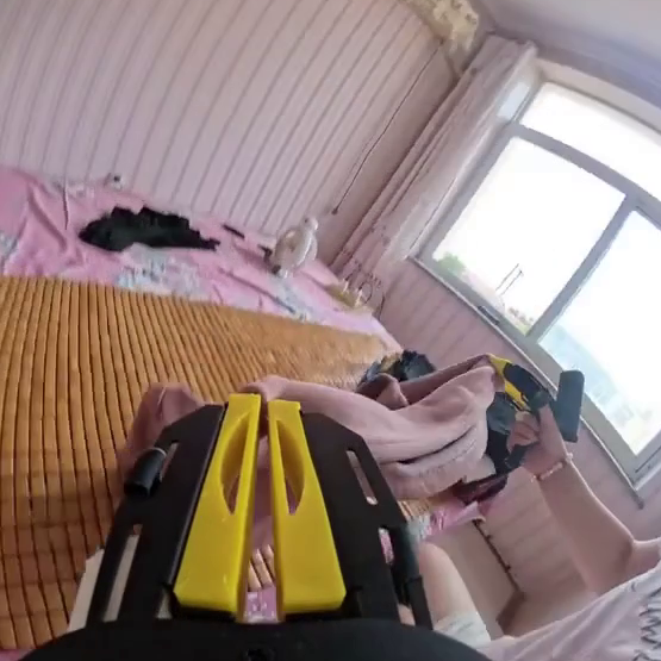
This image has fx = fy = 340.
1. Out of the point at [385, 155] and the point at [205, 379], which one is the farther away?
[A] the point at [205, 379] [B] the point at [385, 155]
[B] the point at [385, 155]
2. distance camera the point at [222, 251]
[A] 194.8 centimeters [B] 366.5 centimeters
[A] 194.8 centimeters
3. The point at [63, 347] or the point at [424, 530], which one's closer?
[A] the point at [63, 347] [B] the point at [424, 530]
[A] the point at [63, 347]
4. Quick sanity check: the point at [451, 266] more than 220 centimeters out from the camera?
[A] Yes [B] No
[A] Yes
5. What's the z-distance of the point at [58, 484] from the camera?
[A] 74.5 centimeters [B] 44.2 centimeters
[B] 44.2 centimeters
6. How far are the point at [58, 484] and the point at [385, 155] from each other?
[A] 676.1 centimeters [B] 340.4 centimeters [C] 1342.8 centimeters [D] 171.4 centimeters
[B] 340.4 centimeters
7. distance from the point at [222, 251] to the point at [451, 266]?
[A] 99.5 centimeters [B] 467.2 centimeters [C] 45.9 centimeters [D] 215.6 centimeters
[D] 215.6 centimeters
